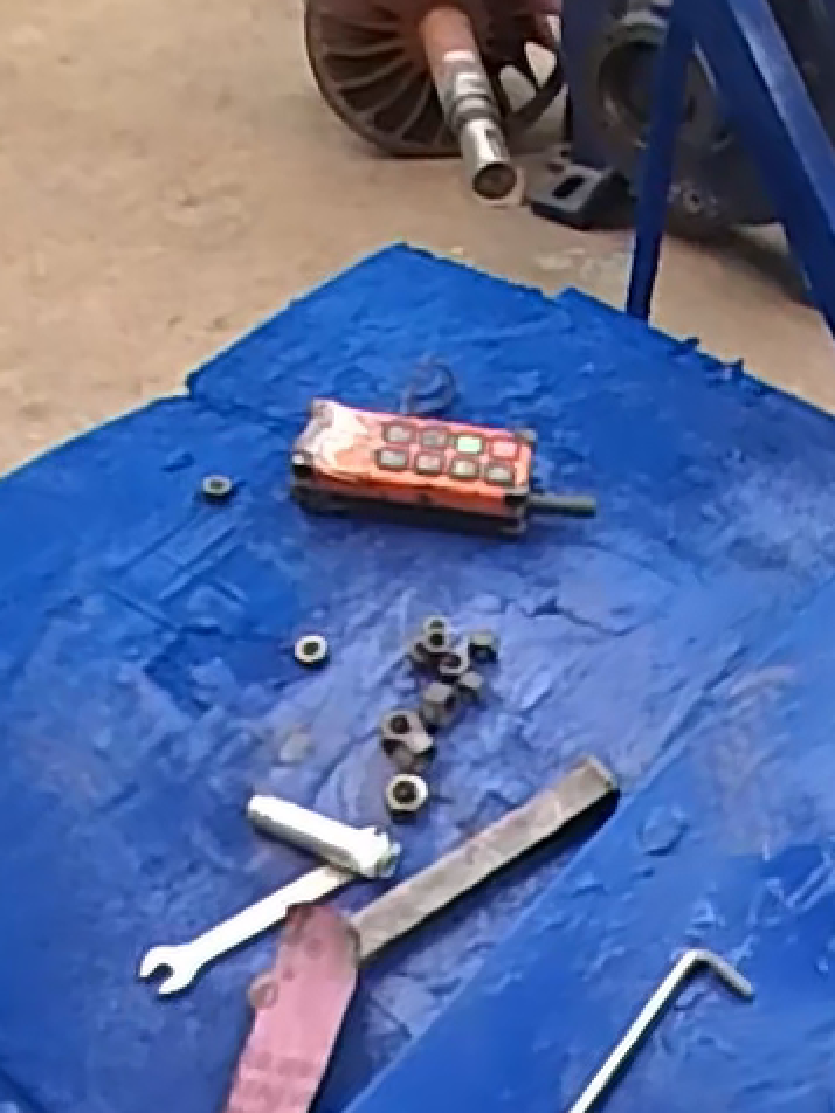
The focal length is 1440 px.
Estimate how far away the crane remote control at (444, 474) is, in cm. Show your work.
Edge pixels: (290, 458), (594, 500)
Physical size parallel to the image plane: about 20.8 cm
Apparent size = sqrt((594 - 290)^2 + (500 - 458)^2) = 307 px
Depth = focal length * physical size / apparent size = 1440 * 20.8 / 307 = 97.6 cm
